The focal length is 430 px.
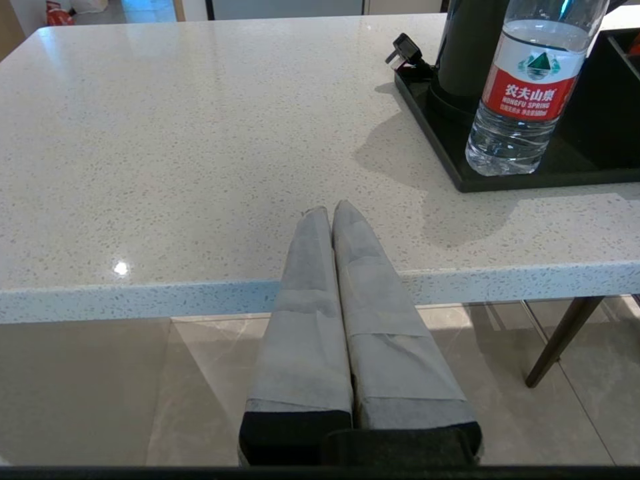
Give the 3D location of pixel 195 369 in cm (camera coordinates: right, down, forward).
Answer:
(-37.2, 38.2, 123.2)

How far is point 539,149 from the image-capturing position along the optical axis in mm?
357

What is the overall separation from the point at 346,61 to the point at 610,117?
293 mm

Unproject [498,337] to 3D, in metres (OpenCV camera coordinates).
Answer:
(0.529, 0.293, 1.317)

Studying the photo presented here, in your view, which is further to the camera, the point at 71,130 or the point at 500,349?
the point at 500,349

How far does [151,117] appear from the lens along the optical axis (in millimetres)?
451

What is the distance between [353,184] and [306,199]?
4.6 cm

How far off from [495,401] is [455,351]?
16.9cm

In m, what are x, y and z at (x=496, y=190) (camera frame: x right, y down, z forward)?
(0.146, -0.042, 0.371)

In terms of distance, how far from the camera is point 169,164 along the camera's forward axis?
0.394m

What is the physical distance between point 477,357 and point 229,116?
1.090 m

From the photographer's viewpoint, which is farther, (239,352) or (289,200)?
(239,352)

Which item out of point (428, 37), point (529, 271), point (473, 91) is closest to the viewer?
point (529, 271)

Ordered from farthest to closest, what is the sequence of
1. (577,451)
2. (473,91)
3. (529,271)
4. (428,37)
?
(577,451) → (428,37) → (473,91) → (529,271)

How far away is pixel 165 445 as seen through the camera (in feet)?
3.549

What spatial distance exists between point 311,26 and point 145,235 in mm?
448

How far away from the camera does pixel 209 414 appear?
1145 mm

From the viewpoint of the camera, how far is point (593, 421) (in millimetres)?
1130

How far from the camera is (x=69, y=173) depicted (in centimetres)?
37.2

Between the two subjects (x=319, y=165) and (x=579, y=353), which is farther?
(x=579, y=353)

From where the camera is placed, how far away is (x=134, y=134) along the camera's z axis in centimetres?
42.6

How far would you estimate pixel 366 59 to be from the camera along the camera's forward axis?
54.8 cm

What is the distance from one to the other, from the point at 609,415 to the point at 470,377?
1.127 ft
